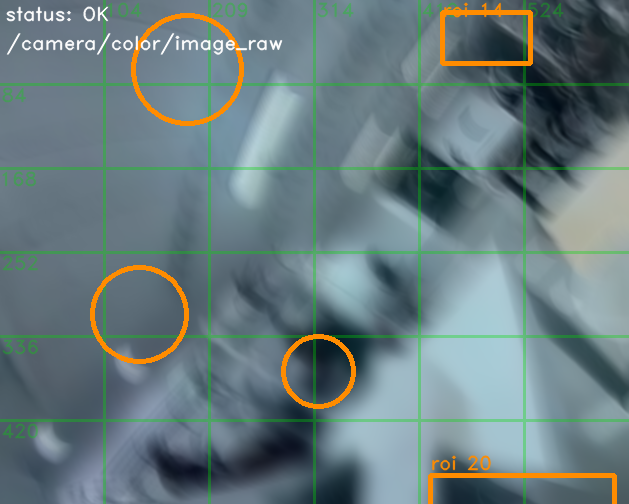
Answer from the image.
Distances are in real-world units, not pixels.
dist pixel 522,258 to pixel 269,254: 3.79 m
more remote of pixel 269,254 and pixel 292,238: Pixel 292,238
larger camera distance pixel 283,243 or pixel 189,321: Pixel 283,243
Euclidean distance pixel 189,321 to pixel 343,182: 3.78 m
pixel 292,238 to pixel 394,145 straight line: 2.73 m
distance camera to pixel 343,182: 5.73 m
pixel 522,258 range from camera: 1.89 m
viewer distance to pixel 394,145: 5.50 m
